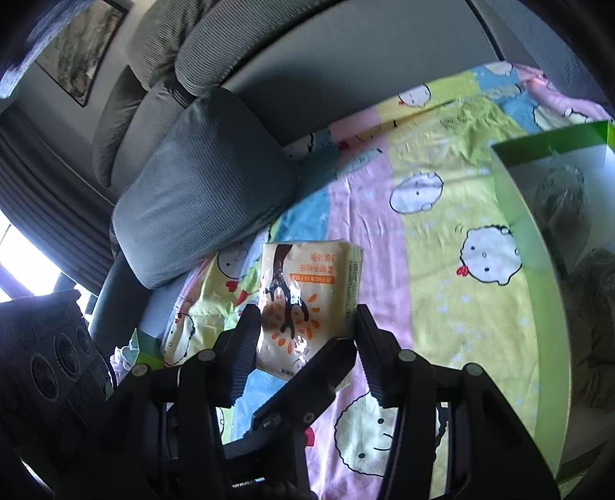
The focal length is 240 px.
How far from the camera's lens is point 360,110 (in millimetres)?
452

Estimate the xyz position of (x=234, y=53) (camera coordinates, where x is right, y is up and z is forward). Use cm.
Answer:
(-17.0, 45.4, 38.2)

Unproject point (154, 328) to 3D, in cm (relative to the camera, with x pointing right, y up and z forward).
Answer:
(-48.7, -24.6, 60.2)

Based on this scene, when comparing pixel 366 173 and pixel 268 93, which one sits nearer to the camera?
pixel 366 173

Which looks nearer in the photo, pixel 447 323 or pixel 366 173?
pixel 447 323

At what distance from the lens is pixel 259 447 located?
0.168 feet

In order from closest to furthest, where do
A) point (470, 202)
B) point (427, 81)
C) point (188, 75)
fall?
point (470, 202) → point (427, 81) → point (188, 75)

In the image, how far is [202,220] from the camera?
462mm

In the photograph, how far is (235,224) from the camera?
1.522 ft

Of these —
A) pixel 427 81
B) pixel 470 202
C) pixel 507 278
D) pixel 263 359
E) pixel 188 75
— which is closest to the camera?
pixel 263 359

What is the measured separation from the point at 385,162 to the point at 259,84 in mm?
368

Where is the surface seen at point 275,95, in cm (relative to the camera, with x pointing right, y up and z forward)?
(-7.8, 37.2, 47.2)

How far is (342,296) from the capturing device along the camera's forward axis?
9.7 centimetres

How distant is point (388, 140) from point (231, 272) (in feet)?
1.421

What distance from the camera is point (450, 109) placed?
326 mm

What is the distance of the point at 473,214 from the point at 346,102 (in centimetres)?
38.7

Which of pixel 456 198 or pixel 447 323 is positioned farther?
pixel 456 198

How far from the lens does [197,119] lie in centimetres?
40.2

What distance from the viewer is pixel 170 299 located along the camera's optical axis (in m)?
0.629

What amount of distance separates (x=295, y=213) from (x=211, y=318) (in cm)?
26.7

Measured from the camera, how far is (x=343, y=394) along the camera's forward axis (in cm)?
19.9

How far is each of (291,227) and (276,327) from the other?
0.341 metres

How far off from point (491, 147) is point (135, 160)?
952mm
